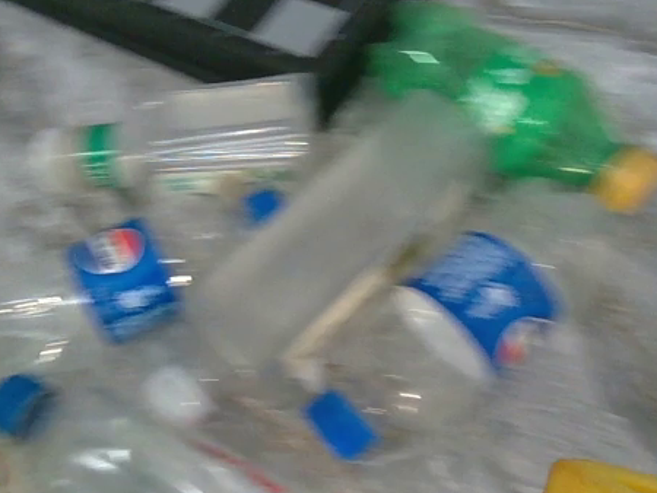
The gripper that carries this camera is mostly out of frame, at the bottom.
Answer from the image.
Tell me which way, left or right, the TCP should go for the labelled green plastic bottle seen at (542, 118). The answer is right.
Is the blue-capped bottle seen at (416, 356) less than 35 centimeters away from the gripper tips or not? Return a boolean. True
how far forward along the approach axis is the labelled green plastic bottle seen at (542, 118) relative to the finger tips Looks like 20.9 centimeters.
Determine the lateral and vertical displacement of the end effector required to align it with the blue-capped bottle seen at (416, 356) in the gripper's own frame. The gripper should go 6.6 centimeters right and 5.9 centimeters down.
